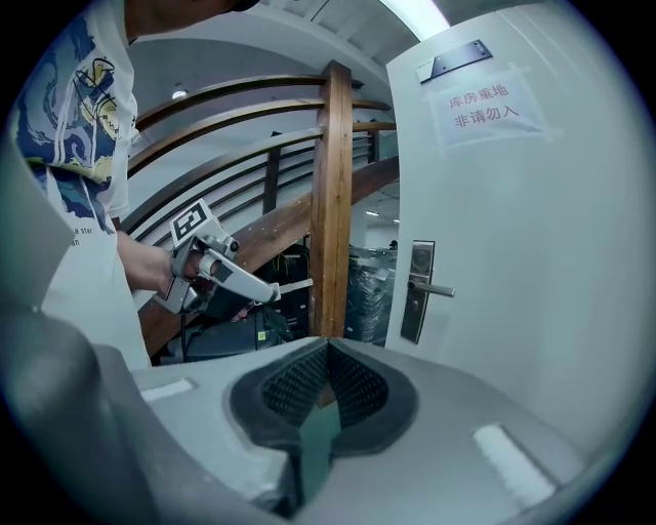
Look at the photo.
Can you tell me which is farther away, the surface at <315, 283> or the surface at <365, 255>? surface at <365, 255>
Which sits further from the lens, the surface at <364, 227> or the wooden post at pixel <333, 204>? surface at <364, 227>
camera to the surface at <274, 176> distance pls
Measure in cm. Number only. 171.8
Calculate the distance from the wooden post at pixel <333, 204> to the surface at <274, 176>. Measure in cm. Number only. 148.3
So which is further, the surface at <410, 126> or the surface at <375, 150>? surface at <375, 150>
